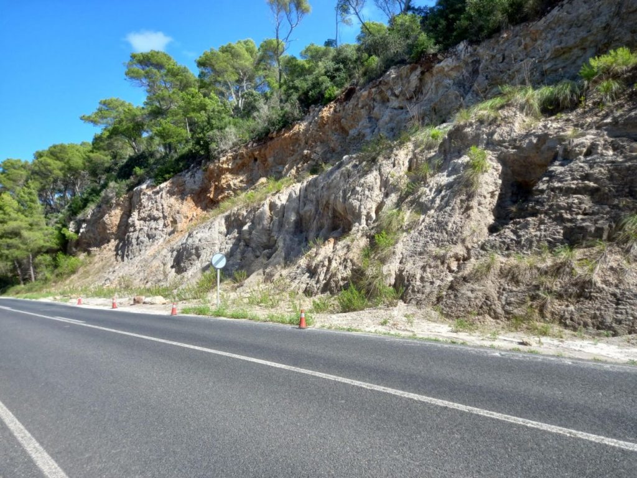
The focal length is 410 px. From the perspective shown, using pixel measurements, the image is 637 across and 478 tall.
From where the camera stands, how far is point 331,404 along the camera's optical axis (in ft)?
14.2

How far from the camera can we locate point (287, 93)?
86.9 ft

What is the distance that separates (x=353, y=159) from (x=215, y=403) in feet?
46.4

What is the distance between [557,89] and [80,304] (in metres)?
22.9

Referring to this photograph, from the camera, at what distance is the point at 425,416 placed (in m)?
3.90

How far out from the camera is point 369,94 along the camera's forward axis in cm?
1997

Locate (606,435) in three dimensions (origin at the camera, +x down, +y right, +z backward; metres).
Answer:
(1.60, 2.36, -3.33)

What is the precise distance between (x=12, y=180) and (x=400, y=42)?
48189 mm

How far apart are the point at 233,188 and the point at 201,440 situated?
23.8m

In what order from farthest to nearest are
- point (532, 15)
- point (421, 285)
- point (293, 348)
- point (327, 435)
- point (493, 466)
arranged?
1. point (532, 15)
2. point (421, 285)
3. point (293, 348)
4. point (327, 435)
5. point (493, 466)

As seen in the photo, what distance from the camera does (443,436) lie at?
344 cm

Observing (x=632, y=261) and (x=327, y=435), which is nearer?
(x=327, y=435)

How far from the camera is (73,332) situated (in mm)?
10414

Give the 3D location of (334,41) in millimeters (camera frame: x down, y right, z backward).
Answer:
(-15457, 1241, -31922)

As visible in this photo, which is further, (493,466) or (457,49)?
(457,49)

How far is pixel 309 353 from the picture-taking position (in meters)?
6.86

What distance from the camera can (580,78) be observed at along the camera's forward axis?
13.0 m

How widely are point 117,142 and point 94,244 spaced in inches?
436

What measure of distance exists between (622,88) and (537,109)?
2132 millimetres

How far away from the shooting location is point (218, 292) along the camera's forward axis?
48.2 ft

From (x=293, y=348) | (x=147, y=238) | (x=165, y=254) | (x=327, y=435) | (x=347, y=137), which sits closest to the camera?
(x=327, y=435)

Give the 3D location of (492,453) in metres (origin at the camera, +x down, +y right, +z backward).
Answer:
(1.63, 1.33, -3.11)

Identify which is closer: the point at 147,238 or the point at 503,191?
the point at 503,191
